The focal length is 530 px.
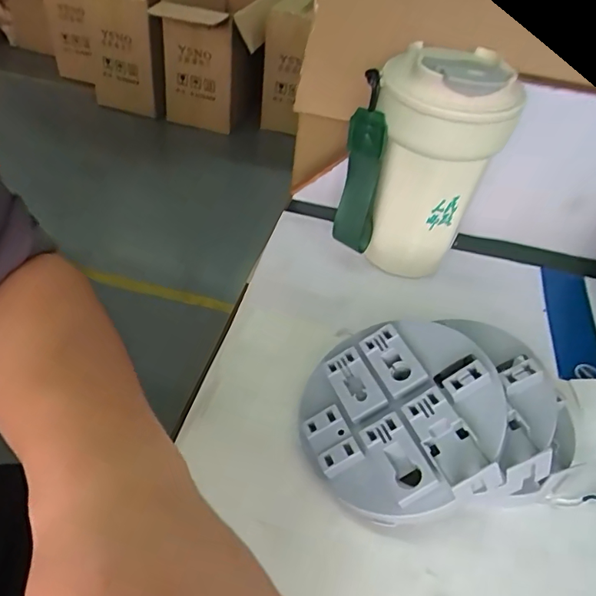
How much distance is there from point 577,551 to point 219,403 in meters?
0.199

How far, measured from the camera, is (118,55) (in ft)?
6.857

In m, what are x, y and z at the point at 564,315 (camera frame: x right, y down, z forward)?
(0.230, 0.015, 0.453)

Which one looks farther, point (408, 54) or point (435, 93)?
point (408, 54)

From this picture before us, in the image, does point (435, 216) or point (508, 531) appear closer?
point (508, 531)

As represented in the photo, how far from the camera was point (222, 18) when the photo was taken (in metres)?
2.059

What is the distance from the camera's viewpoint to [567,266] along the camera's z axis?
1.439 ft

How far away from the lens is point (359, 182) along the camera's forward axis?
361 mm

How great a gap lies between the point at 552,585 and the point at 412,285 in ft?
0.714

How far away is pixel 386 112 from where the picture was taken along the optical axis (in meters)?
0.327

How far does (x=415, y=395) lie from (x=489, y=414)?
0.120 feet

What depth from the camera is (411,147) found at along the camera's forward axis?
328mm

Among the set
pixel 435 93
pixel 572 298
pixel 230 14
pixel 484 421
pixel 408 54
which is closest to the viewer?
pixel 484 421

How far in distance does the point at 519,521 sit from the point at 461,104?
0.227 m

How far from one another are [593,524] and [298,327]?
0.662ft

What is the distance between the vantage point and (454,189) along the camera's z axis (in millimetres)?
346

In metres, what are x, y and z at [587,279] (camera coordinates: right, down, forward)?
(0.236, -0.015, 0.429)

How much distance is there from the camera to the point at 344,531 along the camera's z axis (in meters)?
0.253

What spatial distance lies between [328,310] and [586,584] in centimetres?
21.1

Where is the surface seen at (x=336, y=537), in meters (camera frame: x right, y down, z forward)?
(0.018, 0.115, 0.251)

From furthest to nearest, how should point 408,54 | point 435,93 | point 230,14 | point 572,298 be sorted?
point 230,14 > point 572,298 > point 408,54 > point 435,93

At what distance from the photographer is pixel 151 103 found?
2120mm

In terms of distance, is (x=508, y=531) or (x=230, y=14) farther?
(x=230, y=14)
